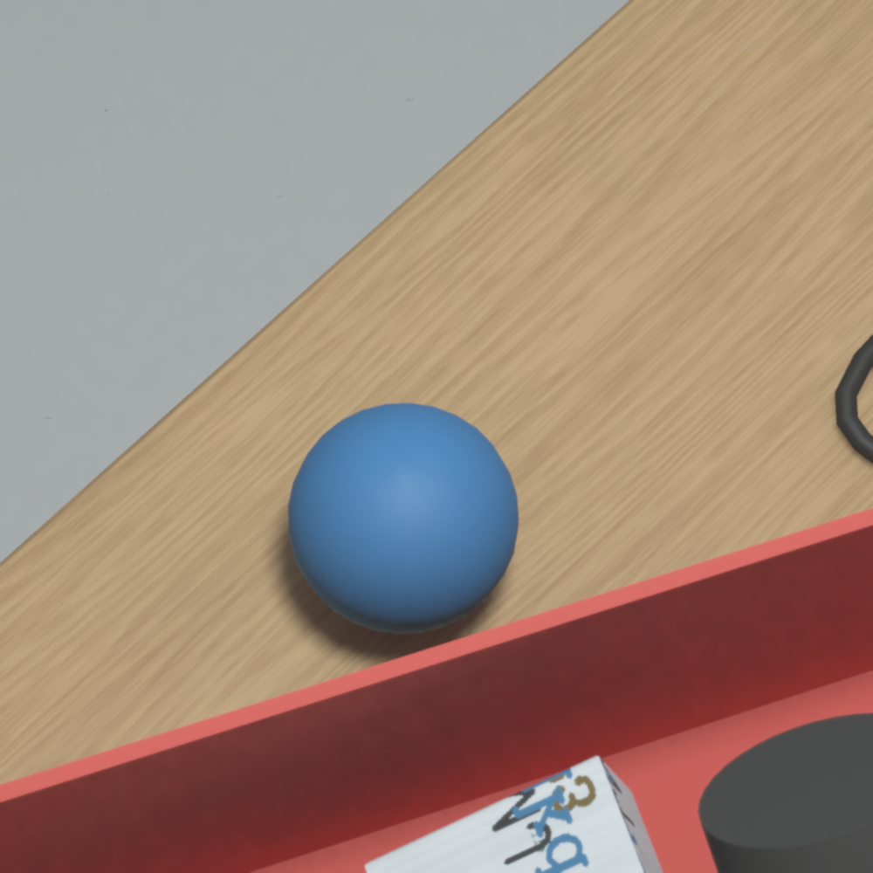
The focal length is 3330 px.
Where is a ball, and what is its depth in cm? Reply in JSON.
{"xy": [403, 518], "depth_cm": 92.9}
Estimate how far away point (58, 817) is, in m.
0.857
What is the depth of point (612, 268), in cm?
103.5
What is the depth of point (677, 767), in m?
0.962
